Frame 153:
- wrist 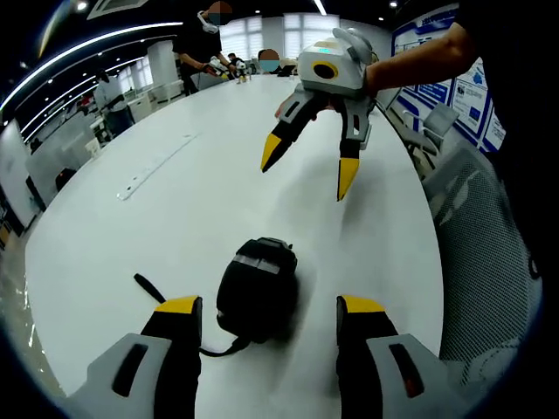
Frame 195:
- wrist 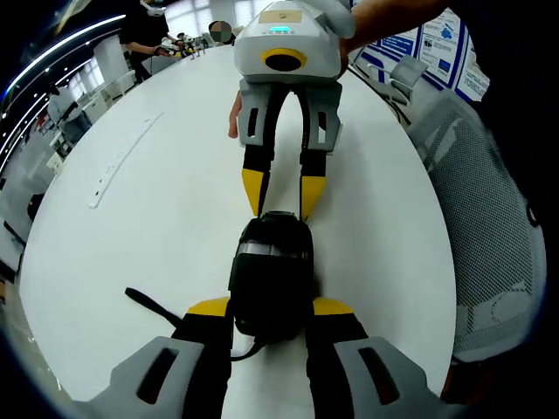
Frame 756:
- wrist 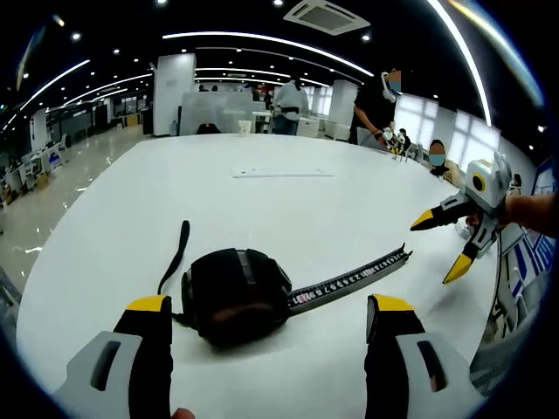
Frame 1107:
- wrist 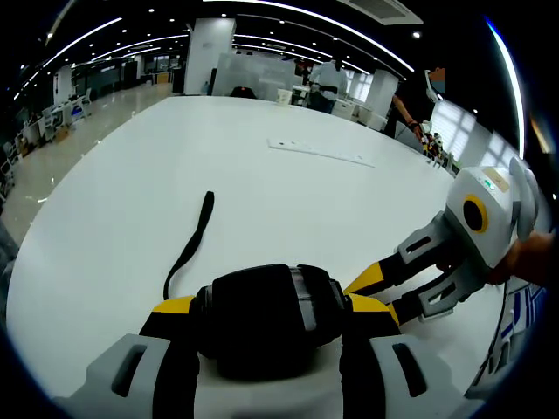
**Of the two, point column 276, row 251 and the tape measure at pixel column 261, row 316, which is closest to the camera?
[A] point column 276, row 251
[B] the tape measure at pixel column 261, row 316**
[B] the tape measure at pixel column 261, row 316

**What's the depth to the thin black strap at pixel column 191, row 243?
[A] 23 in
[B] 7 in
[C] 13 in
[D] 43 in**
[B] 7 in

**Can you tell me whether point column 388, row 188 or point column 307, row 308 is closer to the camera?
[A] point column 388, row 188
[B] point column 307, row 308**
[B] point column 307, row 308

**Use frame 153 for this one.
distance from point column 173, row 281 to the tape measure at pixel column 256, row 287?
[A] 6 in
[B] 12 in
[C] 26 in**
[A] 6 in

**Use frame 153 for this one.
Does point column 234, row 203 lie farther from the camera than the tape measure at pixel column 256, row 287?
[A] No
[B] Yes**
[B] Yes

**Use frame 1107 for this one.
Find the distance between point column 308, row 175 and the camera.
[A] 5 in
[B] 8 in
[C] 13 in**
[C] 13 in

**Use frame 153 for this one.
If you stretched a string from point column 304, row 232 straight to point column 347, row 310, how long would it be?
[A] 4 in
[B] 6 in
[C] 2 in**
[B] 6 in

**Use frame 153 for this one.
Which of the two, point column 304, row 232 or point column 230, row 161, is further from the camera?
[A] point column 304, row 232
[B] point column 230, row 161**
[B] point column 230, row 161

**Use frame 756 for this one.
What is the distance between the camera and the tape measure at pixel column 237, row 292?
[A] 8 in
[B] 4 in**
[B] 4 in

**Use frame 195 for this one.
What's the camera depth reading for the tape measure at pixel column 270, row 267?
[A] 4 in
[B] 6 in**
[A] 4 in

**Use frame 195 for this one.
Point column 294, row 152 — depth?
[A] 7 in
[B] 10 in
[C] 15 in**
[B] 10 in

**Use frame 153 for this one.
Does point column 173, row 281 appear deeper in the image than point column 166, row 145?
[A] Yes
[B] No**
[B] No

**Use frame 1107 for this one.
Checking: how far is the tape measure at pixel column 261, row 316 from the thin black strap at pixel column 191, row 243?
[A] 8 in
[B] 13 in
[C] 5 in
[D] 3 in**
[C] 5 in

